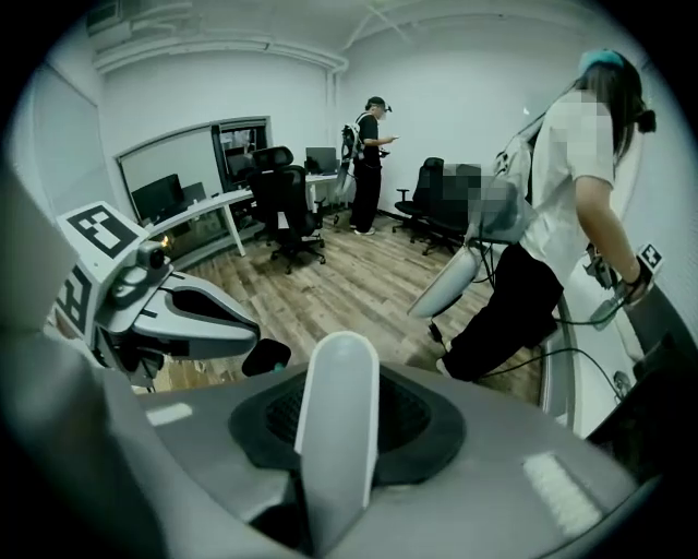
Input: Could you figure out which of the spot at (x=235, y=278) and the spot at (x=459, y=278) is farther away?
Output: The spot at (x=235, y=278)
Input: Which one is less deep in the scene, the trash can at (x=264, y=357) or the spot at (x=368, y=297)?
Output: The trash can at (x=264, y=357)
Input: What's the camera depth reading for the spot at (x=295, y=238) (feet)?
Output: ~4.9 ft
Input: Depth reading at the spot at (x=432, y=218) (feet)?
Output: ~5.9 ft
